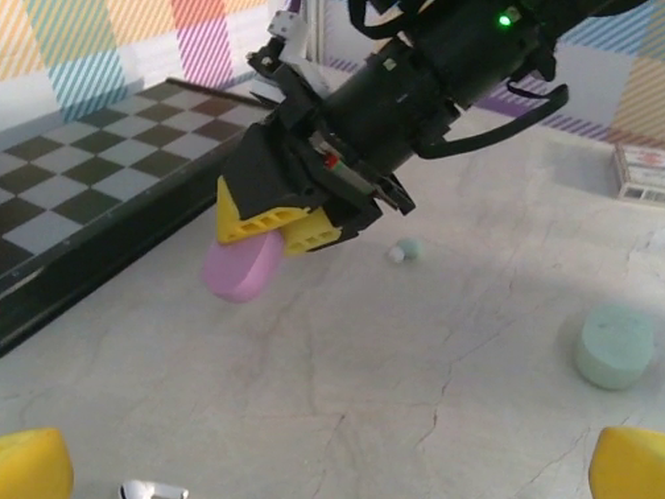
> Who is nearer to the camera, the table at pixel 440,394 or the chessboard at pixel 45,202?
table
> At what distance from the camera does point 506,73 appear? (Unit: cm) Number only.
26.5
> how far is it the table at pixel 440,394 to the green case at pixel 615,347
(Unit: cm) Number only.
11.1
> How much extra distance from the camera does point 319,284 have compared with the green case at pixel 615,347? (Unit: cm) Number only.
7.9
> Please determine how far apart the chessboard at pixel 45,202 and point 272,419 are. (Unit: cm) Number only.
25.5
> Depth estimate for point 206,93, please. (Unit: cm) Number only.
58.3
